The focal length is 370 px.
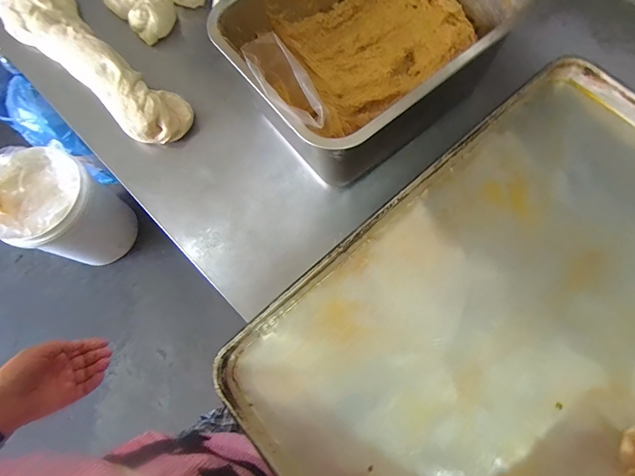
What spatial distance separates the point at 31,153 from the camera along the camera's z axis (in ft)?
3.565

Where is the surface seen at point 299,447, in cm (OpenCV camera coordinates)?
(-1.8, 22.3, 38.4)

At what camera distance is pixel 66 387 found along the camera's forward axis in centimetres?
46.4

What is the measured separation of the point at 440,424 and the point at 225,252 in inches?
13.80

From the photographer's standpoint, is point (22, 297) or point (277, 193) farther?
point (22, 297)

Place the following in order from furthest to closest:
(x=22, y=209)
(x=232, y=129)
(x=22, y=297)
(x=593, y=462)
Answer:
1. (x=22, y=297)
2. (x=22, y=209)
3. (x=232, y=129)
4. (x=593, y=462)

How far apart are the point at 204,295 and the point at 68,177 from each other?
1.788 ft

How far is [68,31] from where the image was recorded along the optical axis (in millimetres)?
601

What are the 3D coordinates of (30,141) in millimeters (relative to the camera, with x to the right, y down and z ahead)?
(-934, -312, 1237)

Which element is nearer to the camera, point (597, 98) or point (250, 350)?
point (250, 350)

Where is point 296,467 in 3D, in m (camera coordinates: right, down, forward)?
(-0.021, 0.239, 0.374)

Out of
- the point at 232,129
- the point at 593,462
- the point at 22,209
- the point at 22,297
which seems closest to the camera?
the point at 593,462

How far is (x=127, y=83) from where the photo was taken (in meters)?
0.564

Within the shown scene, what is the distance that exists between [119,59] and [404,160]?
46.2 cm

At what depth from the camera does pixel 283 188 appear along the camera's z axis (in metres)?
0.543

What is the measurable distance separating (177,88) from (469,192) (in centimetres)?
58.4

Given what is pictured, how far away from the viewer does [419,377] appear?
1.314ft

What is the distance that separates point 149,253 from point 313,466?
115.8cm

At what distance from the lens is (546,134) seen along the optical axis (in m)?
0.469

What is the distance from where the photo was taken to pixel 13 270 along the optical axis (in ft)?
4.599

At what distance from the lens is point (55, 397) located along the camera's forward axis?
17.66 inches

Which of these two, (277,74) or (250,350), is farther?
(277,74)

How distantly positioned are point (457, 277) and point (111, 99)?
0.553 m
